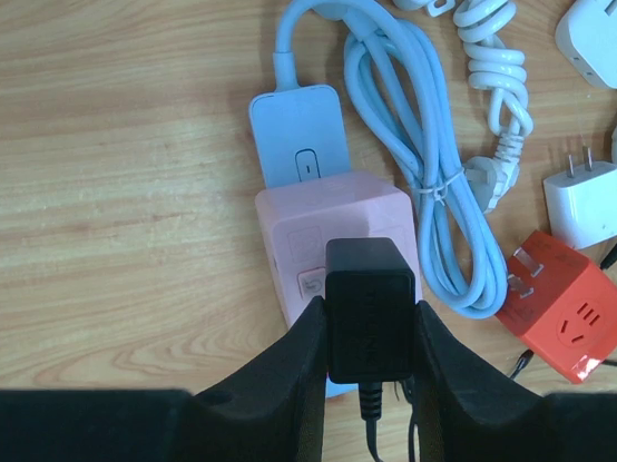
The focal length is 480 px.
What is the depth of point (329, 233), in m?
0.191
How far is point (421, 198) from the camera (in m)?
0.262
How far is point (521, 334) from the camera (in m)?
0.266
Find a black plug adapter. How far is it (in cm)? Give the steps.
Location: (370, 276)
Endpoints: (326, 311), (413, 311)
Apparent size = 413 - 326 = 87 px
Physical size ≈ 2.4 cm
Distance from the camera = focal length * physical size / apparent size = 480 * 2.4 / 87 = 13.2 cm
